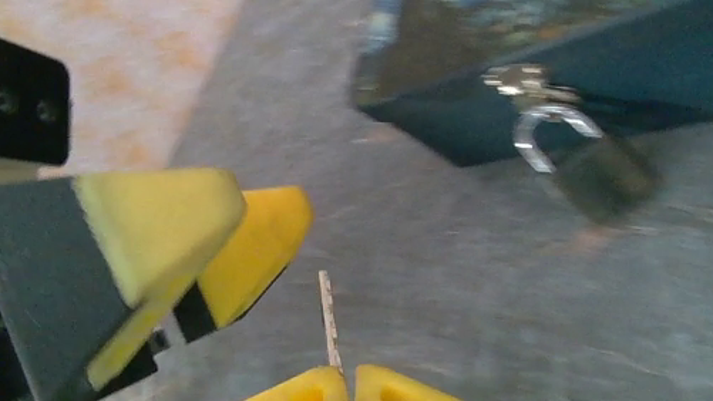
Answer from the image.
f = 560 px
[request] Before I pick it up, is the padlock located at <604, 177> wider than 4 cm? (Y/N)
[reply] N
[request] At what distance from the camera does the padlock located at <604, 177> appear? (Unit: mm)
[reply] 209
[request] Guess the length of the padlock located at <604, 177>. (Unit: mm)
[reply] 57
